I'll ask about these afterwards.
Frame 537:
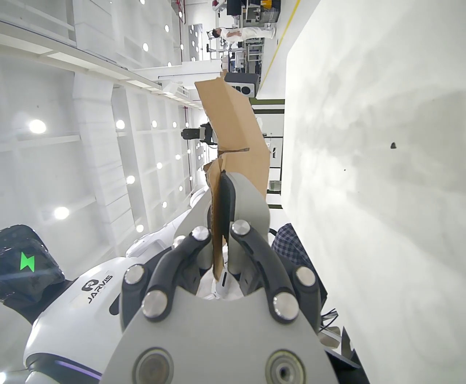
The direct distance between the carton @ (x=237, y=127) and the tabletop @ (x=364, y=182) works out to 215mm.
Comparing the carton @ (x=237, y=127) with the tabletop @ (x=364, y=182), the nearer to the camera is the carton.
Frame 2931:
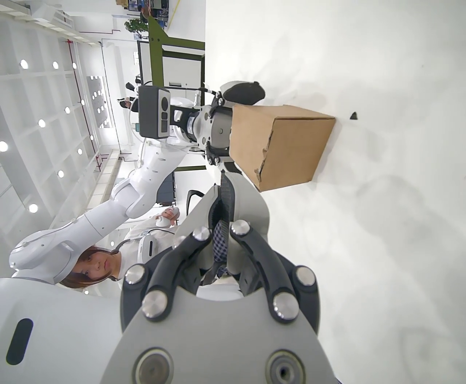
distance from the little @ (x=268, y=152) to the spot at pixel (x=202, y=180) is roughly 3258mm
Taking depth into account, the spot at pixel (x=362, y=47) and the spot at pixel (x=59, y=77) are 7215mm apart.
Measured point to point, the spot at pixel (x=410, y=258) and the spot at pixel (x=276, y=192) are 193mm apart.
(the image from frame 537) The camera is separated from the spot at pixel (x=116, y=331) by 319mm.
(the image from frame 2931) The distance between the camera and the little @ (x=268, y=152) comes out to 168mm.
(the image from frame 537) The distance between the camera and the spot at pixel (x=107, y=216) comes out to 4160mm.
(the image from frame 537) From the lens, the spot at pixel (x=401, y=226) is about 171mm away.
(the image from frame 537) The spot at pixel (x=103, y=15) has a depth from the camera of 3469mm.
